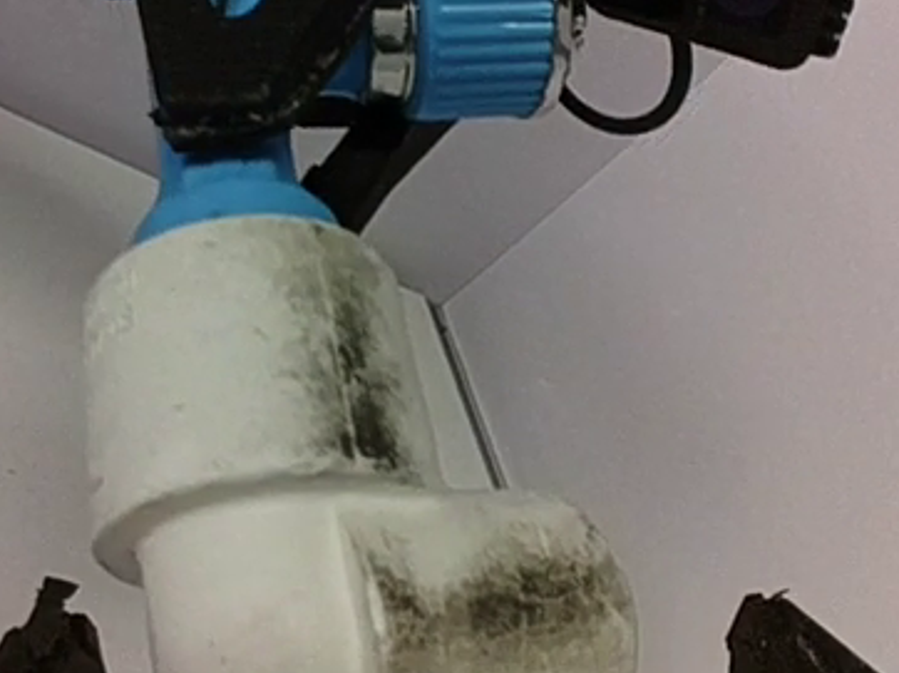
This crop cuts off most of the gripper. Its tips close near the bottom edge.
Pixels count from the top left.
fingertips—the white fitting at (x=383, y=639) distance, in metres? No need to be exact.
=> 0.03 m
